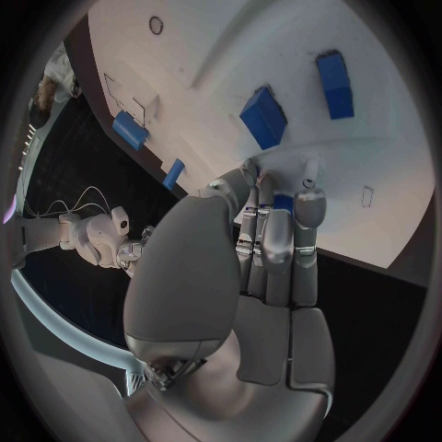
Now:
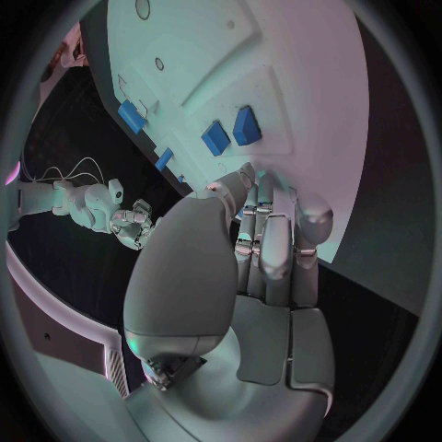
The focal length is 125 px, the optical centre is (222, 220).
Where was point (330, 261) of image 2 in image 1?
[383, 265]
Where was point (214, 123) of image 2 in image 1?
[259, 92]
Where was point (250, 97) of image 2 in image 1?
[332, 39]
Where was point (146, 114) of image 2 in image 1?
[144, 118]
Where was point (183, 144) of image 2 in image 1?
[197, 149]
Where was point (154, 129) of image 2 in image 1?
[157, 140]
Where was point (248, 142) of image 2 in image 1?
[346, 113]
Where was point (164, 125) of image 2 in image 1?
[169, 130]
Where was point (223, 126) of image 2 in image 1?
[273, 98]
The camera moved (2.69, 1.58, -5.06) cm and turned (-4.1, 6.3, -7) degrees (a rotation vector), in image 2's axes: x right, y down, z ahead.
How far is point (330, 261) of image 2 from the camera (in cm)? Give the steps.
In image 1: (383, 265)
Lens distortion: too large to triangulate
Depth ~ 15.3 cm
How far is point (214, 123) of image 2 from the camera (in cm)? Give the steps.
In image 1: (259, 92)
Lens distortion: too large to triangulate
Depth ~ 9.7 cm
